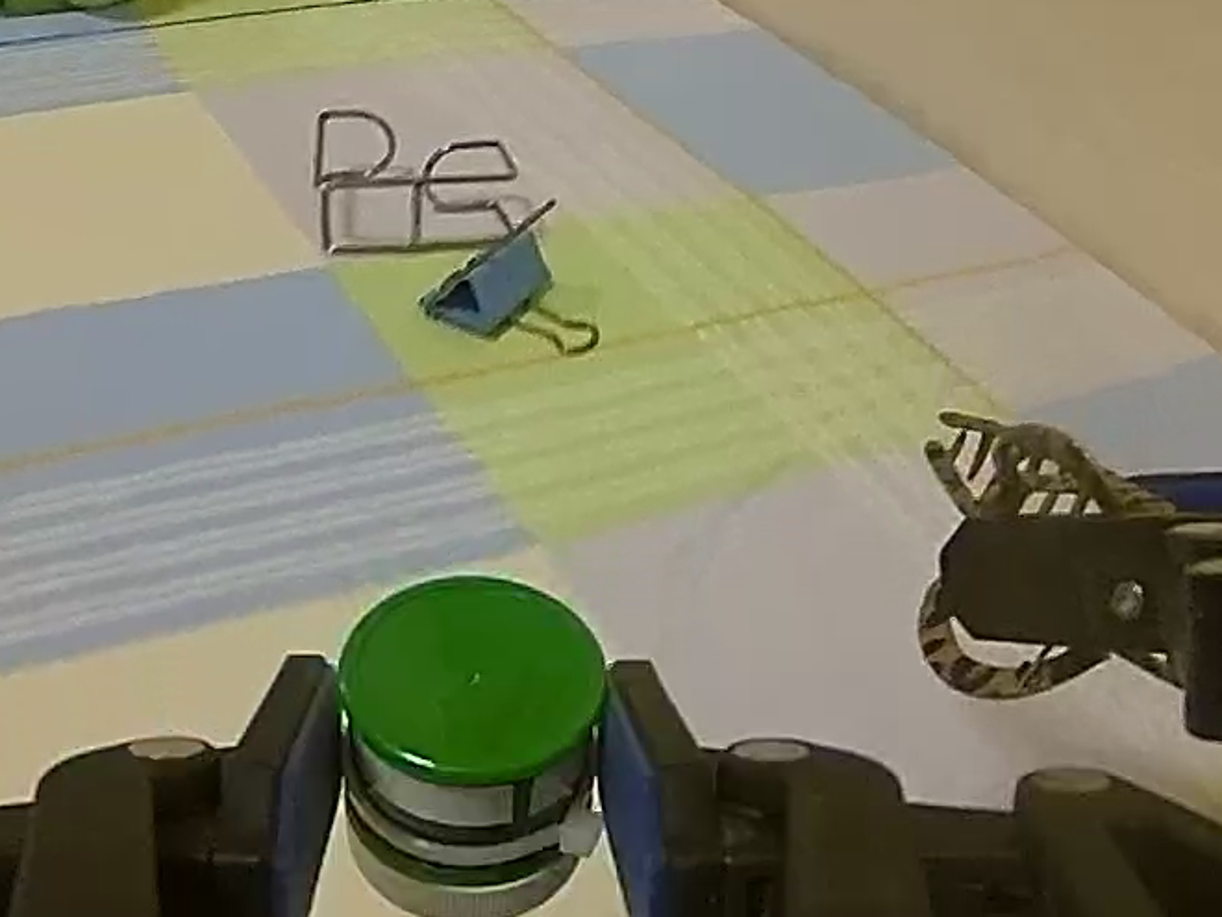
Operator: With equal real widths, which would appear wider in the image: the green lid or the blue binder clip?
Robot: the green lid
Operator: By the rule that equal-sized things look smaller with distance, which of two equal-sized objects at these positions would seem smallest, the blue binder clip or the green lid?
Robot: the blue binder clip
